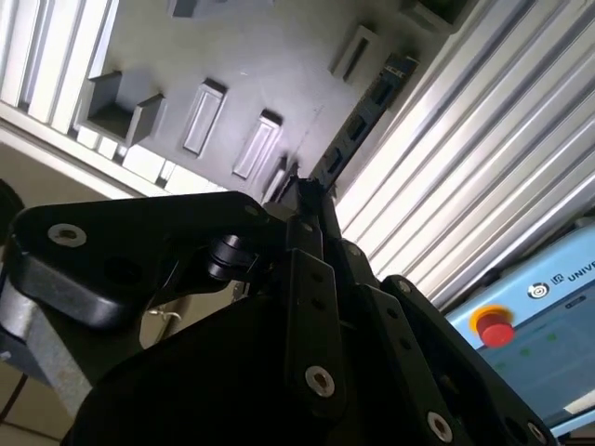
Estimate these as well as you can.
> How far does the camera sit from pixel (33, 307)? Roughly is fine.
About 7 centimeters.
> Estimate, in the real 3D scene, the distance from pixel (334, 343) to pixel (62, 259). Roughly is fine.
About 5 centimeters.
> Which of pixel (71, 22) and pixel (576, 425) is at the greater distance from the camera?
Pixel (576, 425).
